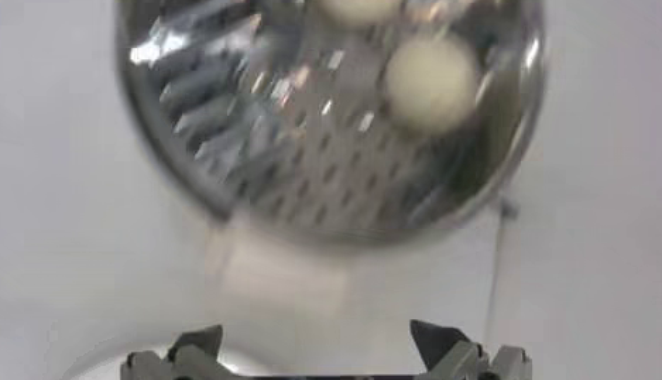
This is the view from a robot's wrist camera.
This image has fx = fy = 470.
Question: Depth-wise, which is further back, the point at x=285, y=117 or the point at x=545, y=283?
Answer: The point at x=545, y=283

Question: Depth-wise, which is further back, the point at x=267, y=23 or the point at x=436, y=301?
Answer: The point at x=436, y=301

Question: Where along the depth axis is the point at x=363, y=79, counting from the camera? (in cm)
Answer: 37.4 centimeters

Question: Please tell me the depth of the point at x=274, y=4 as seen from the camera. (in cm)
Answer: 35.5 centimeters

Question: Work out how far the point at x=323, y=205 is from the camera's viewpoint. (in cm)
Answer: 34.8 centimeters

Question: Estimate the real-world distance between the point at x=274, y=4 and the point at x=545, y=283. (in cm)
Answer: 47.2 centimeters

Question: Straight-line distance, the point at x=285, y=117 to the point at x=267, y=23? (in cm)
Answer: 7.1 centimeters

